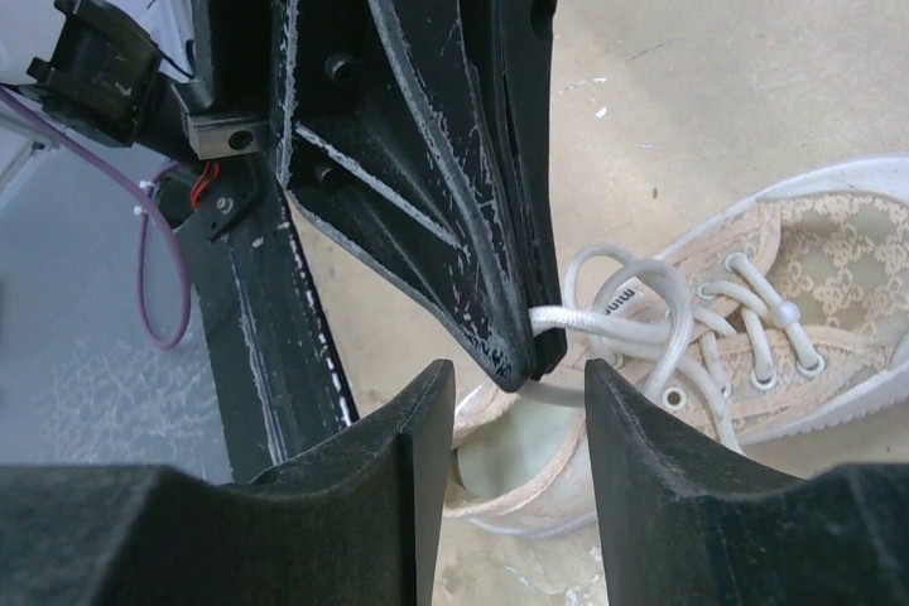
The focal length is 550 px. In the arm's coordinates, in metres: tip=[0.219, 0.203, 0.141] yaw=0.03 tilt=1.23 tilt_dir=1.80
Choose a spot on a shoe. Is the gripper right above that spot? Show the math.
Shoe: at (846, 284)
Going straight down, the gripper lands at: (518, 367)
Gap right in the picture ≈ 0.085 m
Gap up in the picture ≈ 0.038 m
Picture right, in the arm's axes = (cos(yaw), sin(yaw)) = (cos(0.03), sin(0.03)) = (1.000, 0.030)
Picture up, in the arm's axes = (-sin(yaw), cos(yaw)) = (-0.030, 1.000)
Move = gap right × picture right + gap up × picture up = 0.085 × (1.000, 0.030) + 0.038 × (-0.030, 1.000) = (0.084, 0.041) m
New position = tip + move = (0.219, 0.203) + (0.084, 0.041) = (0.303, 0.244) m
Length of the move = √(0.084² + 0.041²) = 0.093 m
Lined up (within 0.02 m)? 0.093 ≥ 0.02, so no
